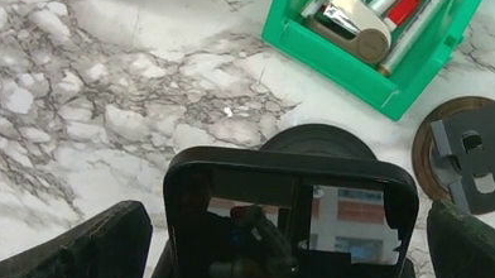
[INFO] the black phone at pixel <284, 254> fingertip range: 1.2 centimetres
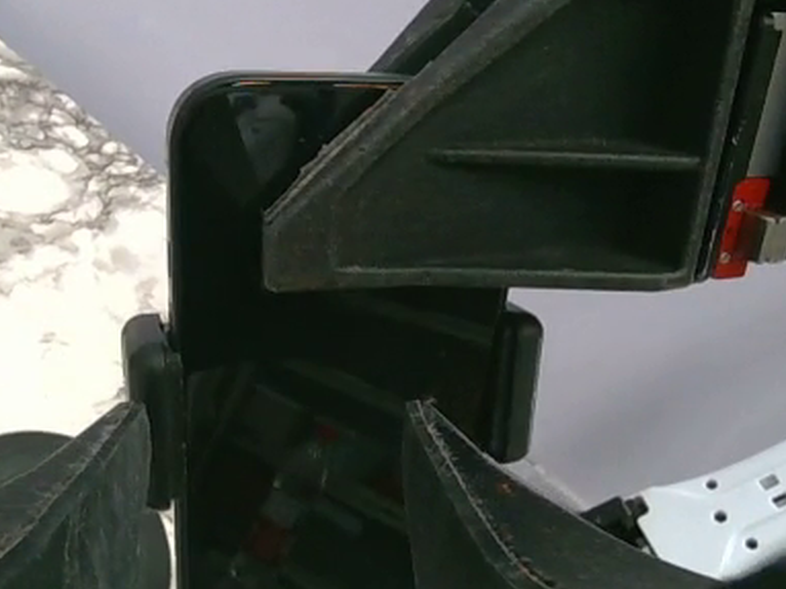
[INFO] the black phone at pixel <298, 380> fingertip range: 1.7 centimetres
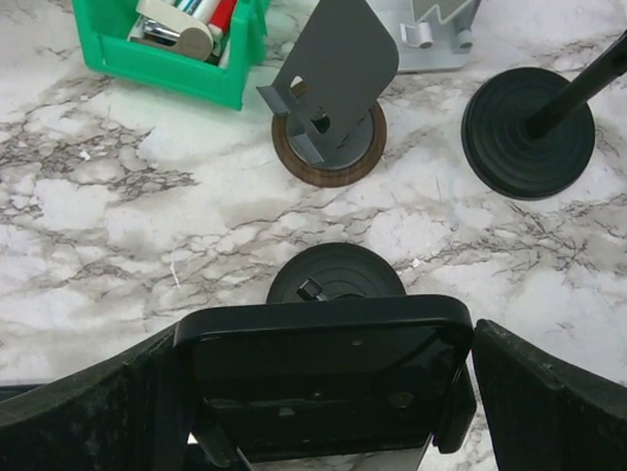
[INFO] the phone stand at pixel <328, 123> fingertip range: 21.6 centimetres
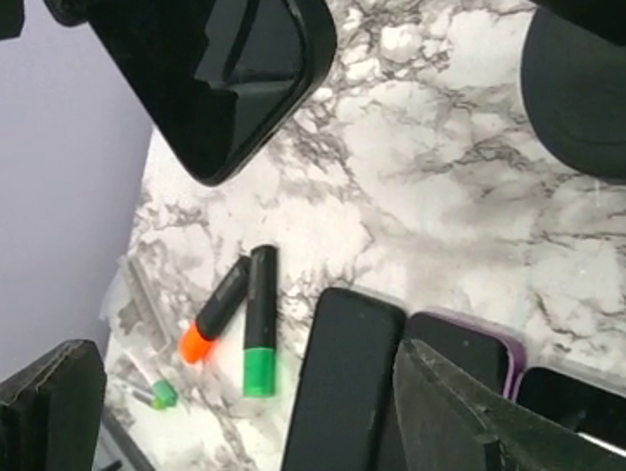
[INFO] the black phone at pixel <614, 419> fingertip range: 16.8 centimetres
